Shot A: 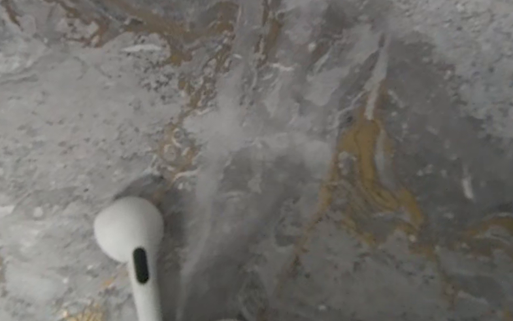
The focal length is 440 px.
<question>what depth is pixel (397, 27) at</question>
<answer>It's roughly 12.1 centimetres from the lens.</answer>
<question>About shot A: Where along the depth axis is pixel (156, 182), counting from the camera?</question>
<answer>I'd estimate 11.5 centimetres.</answer>
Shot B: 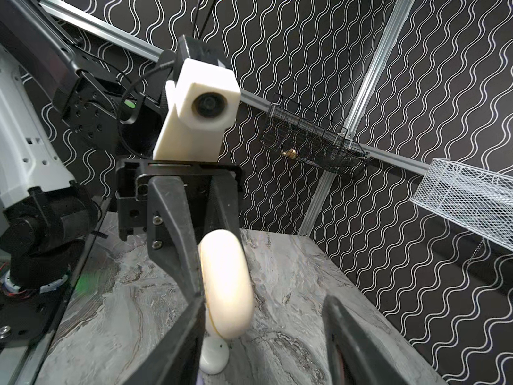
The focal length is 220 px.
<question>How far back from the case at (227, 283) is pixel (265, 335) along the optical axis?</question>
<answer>Pixel (265, 335) is 29.5 centimetres farther back.</answer>
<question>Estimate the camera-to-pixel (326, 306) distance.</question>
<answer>I'd estimate 9.4 centimetres.</answer>
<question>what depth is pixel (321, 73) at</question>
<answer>Estimated at 71.0 centimetres.</answer>
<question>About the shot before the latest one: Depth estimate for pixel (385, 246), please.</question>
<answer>Around 11.6 centimetres.</answer>
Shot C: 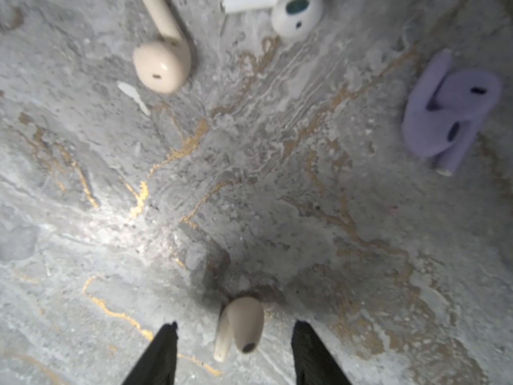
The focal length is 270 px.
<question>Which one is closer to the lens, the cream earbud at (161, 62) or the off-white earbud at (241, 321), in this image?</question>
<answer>the cream earbud</answer>
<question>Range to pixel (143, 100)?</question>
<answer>9.4 centimetres or so.</answer>
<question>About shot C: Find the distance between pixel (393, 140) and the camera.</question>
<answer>Depth: 10.3 centimetres.</answer>
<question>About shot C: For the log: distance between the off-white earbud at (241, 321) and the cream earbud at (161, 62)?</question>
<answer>roughly 8.9 centimetres</answer>
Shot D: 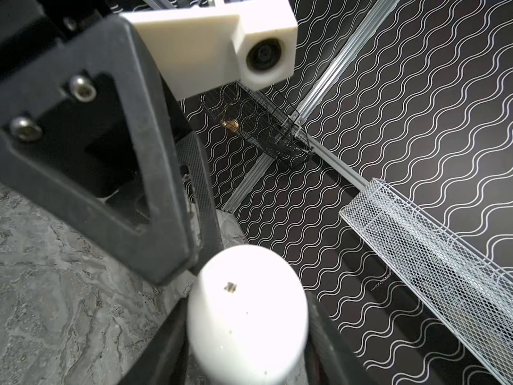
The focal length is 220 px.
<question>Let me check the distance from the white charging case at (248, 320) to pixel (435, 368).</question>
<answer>Approximately 60.2 centimetres.</answer>
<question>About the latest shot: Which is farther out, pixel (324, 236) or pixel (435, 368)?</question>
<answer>The more distant is pixel (324, 236).</answer>
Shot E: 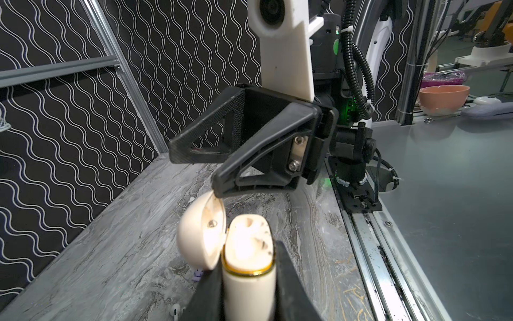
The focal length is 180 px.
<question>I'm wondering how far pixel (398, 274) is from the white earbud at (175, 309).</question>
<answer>Just about 36.9 centimetres.</answer>
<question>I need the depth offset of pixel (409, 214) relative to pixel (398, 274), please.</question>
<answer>It's 7.5 centimetres farther away.</answer>
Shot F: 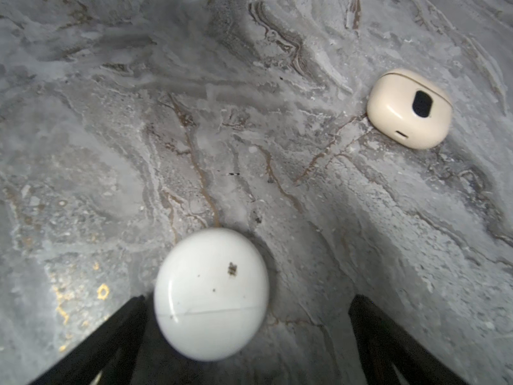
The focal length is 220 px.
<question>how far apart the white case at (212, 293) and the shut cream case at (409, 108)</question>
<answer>Straight line: 15.1 centimetres.</answer>
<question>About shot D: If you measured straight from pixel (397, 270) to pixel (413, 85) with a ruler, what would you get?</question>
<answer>About 48.2 centimetres, straight-line.</answer>
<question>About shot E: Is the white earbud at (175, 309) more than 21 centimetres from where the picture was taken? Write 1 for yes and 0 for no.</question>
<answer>1</answer>
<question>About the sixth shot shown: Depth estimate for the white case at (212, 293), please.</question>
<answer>Maybe 8.7 centimetres.</answer>
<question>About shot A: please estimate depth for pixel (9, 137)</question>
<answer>I'd say 11.4 centimetres.</answer>
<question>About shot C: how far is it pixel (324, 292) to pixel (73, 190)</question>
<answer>My estimate is 10.7 centimetres.</answer>
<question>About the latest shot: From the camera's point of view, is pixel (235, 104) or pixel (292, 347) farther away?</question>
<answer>The farther one is pixel (235, 104).</answer>
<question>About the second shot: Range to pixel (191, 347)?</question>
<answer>Roughly 7.8 centimetres from the viewpoint.</answer>
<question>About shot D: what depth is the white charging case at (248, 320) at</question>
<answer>Maybe 7.9 centimetres.</answer>
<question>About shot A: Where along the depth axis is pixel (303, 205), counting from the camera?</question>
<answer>Close to 11.6 centimetres.</answer>
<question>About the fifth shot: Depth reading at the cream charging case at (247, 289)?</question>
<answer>The cream charging case at (247, 289) sits about 6.2 centimetres away.</answer>
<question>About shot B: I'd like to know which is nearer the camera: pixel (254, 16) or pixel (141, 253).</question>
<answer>Should be pixel (141, 253).</answer>
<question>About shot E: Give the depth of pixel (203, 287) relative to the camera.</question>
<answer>6.7 centimetres from the camera.</answer>
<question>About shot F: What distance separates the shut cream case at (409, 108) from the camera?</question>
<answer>It's roughly 13.6 centimetres from the lens.</answer>
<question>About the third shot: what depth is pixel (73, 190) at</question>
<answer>Approximately 10.0 centimetres.</answer>
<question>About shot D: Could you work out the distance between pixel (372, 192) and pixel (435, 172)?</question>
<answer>~19.3 centimetres</answer>
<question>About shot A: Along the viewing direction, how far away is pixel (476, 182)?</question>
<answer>Estimated at 11.8 centimetres.</answer>
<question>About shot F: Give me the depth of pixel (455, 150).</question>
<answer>It's roughly 16.5 centimetres from the lens.</answer>
